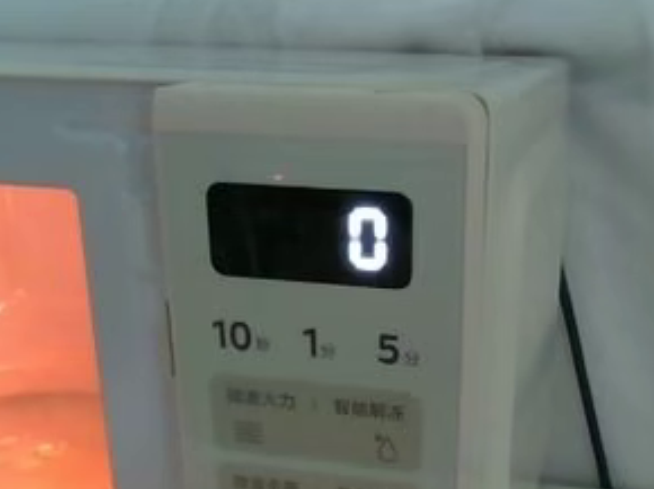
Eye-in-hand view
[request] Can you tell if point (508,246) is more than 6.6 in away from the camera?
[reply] yes
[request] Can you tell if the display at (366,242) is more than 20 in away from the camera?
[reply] no
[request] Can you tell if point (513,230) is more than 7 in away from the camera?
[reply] yes
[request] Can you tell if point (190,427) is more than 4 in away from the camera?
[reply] yes
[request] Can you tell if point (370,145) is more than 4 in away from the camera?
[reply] yes
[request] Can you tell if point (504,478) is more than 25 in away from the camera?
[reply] no
